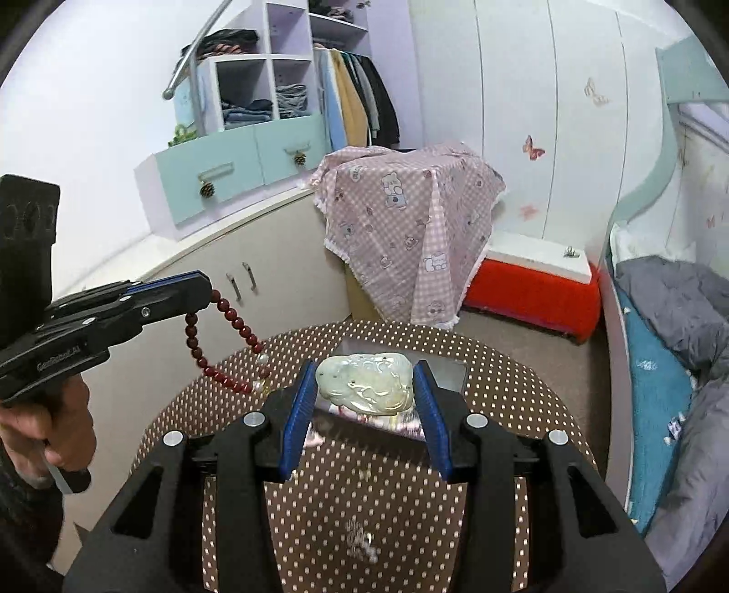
1. From where this photo was taken, how far away is the point at <228, 502> in mm? Tell me briefly.
About 45 millimetres.
2. Given the point at <254, 406> and the point at <379, 59>, return the one farther from the camera. Tell me briefly.
My answer is the point at <379, 59>.
3. Between the point at <406, 115> and the point at <282, 300>, which is nearer the lens? Tell me briefly.
The point at <282, 300>, by the look of it.
4. Give the 3D distance separating the point at <379, 59> and the point at <406, 115>. Report lengths in mm. Tell me briefly.
Around 382 millimetres, point to point.
